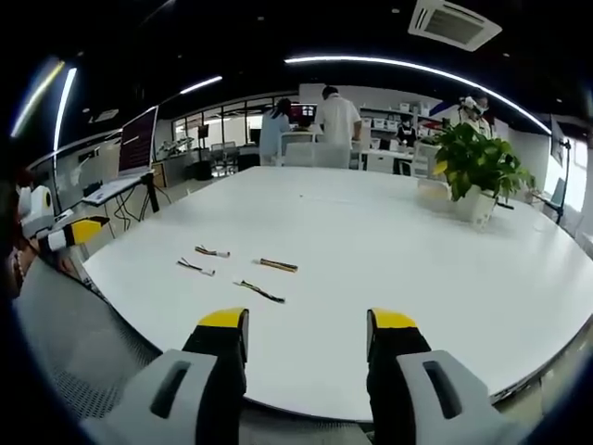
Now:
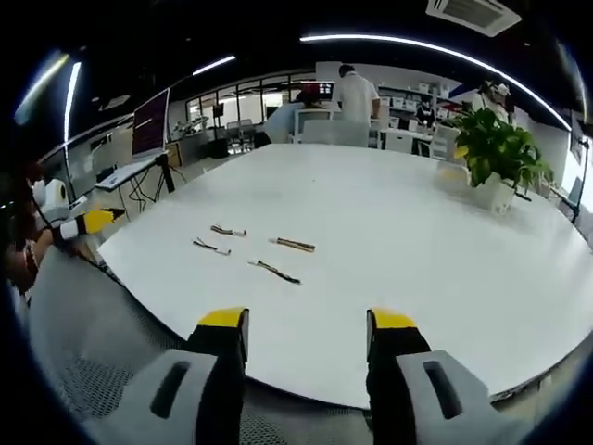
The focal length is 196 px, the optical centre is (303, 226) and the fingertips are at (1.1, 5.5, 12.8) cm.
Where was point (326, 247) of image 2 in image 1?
[309, 267]
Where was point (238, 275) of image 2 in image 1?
[223, 295]
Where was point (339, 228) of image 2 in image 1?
[321, 248]
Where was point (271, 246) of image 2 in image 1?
[254, 266]
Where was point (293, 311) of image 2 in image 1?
[279, 329]
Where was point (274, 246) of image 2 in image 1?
[258, 266]
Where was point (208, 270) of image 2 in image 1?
[193, 290]
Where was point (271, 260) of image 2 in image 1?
[255, 280]
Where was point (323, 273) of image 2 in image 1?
[307, 290]
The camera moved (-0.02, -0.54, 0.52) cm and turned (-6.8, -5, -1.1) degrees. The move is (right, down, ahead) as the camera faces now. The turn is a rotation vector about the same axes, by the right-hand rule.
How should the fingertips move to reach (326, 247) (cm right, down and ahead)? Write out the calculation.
In image 1: (309, 267)
Lens distortion: small
Corrected for the turn = (309, 267) rotated by (6.8, 5, 1.1) degrees = (325, 244)
Shift in y = 244 - 247 = -3 px, too small to triangulate
Depth ~ 32.3 cm
Right of the camera = (x - centre x) * depth / focal length = (326 - 303) * 32.3 / 196 = 3.8 cm
Down from the camera = (y - centre y) * depth / focal length = (247 - 226) * 32.3 / 196 = 3.5 cm
From the fingertips = (right, down, depth) - fingertips = (3.8, 3.5, 32.3) - (1.1, 5.5, 12.8) = (2.7, -2.0, 19.5) cm
Between the fingers? no
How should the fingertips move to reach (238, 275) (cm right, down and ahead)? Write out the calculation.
In image 1: (223, 295)
Lens distortion: small
Corrected for the turn = (223, 295) rotated by (6.8, 5, 1.1) degrees = (244, 267)
Shift in y = 267 - 275 = -8 px, too small to triangulate
Depth ~ 27.5 cm
Right of the camera ~ -9.7 cm
Down from the camera ~ 7.4 cm
From the fingertips = (right, down, depth) - fingertips = (-9.7, 7.4, 27.5) - (1.1, 5.5, 12.8) = (-10.8, 1.9, 14.7) cm
Between the fingers? no
